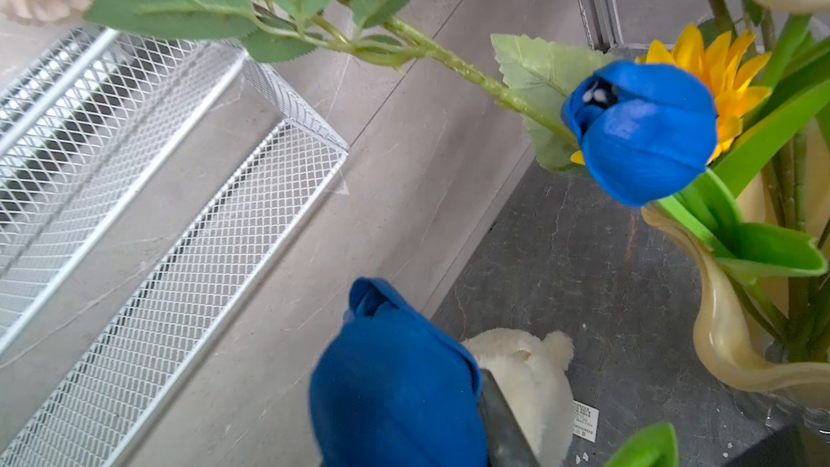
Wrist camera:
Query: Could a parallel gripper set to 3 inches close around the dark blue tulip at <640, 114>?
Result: Yes.
